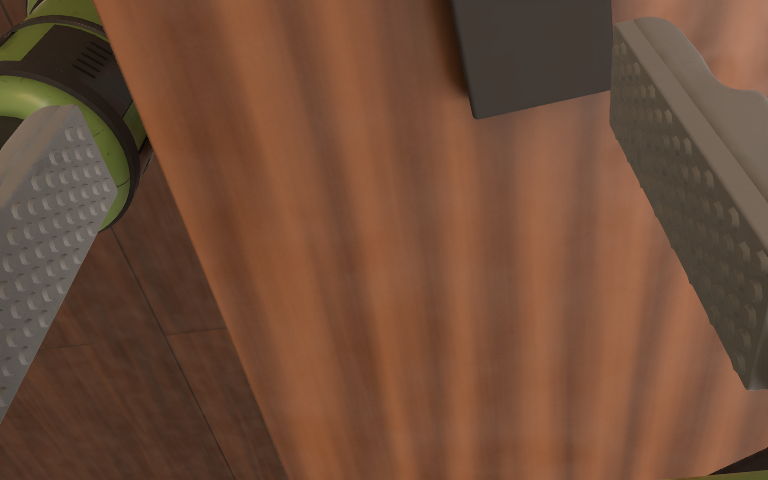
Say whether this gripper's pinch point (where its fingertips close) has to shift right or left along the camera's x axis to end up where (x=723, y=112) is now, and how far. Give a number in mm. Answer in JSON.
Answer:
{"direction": "right", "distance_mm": 56}

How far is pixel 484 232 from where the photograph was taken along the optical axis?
335 mm

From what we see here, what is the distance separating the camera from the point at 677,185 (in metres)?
0.108

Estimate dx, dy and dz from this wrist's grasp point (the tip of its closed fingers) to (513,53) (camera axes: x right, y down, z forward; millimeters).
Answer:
(55, -43, 117)

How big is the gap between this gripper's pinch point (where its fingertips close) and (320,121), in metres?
0.157

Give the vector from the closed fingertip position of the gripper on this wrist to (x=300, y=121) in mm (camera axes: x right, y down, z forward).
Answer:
(-27, -24, 154)

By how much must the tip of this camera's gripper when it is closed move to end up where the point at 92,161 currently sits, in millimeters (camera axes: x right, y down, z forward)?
(-52, 9, 1)

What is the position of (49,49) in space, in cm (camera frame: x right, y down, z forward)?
(-26.3, -15.0, 56.0)

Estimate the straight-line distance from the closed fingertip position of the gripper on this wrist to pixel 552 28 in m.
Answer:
0.140

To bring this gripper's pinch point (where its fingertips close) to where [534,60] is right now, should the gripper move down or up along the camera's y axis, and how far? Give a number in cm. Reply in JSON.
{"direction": "up", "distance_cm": 4.1}

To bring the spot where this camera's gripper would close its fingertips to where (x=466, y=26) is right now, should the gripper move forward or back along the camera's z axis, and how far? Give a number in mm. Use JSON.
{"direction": "forward", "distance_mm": 111}

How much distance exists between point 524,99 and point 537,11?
34 mm

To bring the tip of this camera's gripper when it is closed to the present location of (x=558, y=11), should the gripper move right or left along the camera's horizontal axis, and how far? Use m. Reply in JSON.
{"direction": "right", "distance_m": 0.069}

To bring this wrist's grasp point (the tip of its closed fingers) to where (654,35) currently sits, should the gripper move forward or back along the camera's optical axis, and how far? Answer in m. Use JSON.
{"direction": "back", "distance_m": 0.020}

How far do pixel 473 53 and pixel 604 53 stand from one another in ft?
0.157

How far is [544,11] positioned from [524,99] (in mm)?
34

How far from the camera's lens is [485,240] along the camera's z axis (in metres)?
0.338

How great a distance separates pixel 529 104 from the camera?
0.897 feet

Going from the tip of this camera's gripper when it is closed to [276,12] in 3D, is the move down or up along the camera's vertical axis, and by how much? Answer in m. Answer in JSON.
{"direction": "up", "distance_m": 0.060}

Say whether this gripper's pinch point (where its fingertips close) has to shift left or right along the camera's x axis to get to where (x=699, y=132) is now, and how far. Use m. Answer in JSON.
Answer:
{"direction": "right", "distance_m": 0.052}
